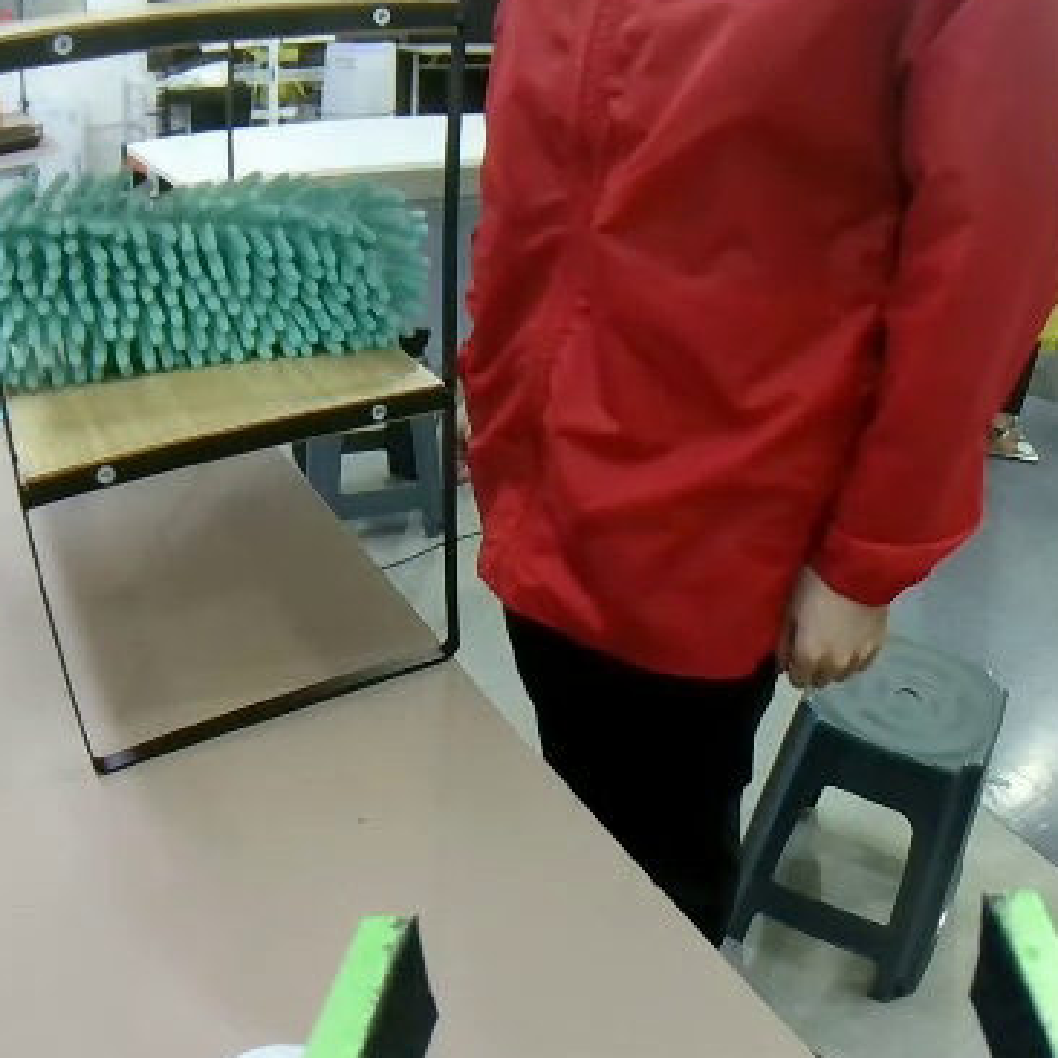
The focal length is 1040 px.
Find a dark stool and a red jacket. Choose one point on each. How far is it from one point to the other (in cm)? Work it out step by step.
Dark stool: pixel (877, 776), depth: about 126.2 cm
Red jacket: pixel (776, 287), depth: about 55.7 cm
Gap in the image plane: about 42.4 cm
Depth gap = 126.2 - 55.7 = 70.5 cm
Total distance = sqrt(gap in the image plane^2 + depth gap^2) = sqrt(42.4^2 + 70.5^2) = 82.3 cm
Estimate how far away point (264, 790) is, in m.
0.474
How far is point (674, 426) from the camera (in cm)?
61.2
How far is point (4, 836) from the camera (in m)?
0.420
